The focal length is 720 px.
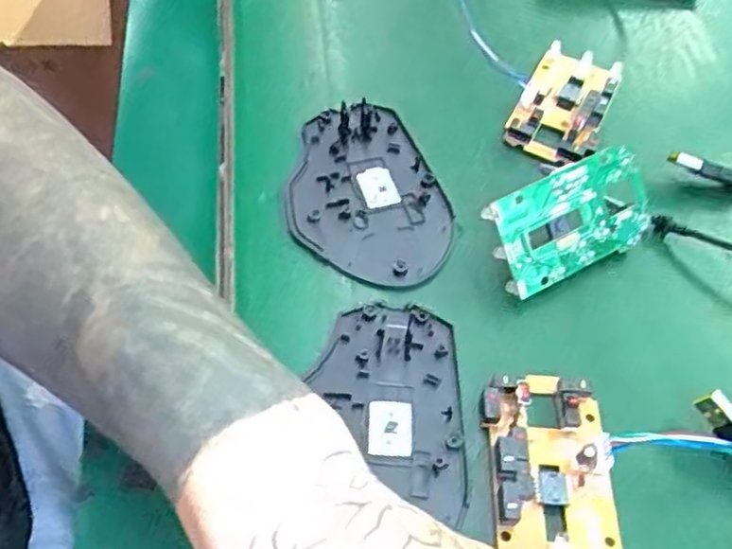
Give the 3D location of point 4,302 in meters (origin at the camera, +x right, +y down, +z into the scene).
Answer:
(-0.114, 0.009, 0.227)

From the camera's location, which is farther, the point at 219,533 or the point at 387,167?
the point at 387,167

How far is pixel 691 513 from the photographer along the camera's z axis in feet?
0.91

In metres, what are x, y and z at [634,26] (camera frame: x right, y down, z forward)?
(0.168, -0.156, 0.450)

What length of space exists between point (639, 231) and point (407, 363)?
0.431ft

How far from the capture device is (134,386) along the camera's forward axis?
0.20 m

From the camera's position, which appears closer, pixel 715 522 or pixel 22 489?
pixel 715 522

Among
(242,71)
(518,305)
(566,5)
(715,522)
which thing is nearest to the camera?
(715,522)

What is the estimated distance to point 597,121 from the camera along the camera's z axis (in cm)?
37.7

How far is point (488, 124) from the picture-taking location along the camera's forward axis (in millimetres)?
372

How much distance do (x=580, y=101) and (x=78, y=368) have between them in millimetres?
292

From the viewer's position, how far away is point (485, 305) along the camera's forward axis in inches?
12.32

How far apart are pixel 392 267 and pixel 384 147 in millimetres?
73

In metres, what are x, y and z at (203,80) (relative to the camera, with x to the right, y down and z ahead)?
(-0.090, -0.107, 0.397)

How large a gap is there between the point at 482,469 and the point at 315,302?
0.10 m

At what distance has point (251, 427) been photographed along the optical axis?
0.631 feet

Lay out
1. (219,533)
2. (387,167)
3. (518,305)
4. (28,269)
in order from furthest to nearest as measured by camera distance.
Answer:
1. (387,167)
2. (518,305)
3. (28,269)
4. (219,533)

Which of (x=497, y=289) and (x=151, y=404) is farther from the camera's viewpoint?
(x=497, y=289)

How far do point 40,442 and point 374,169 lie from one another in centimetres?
23.2

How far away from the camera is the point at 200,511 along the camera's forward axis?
0.18 metres

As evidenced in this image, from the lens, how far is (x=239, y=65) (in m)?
0.40

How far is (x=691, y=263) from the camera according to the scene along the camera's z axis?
33.6 centimetres

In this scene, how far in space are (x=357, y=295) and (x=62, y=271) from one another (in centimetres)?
13.0
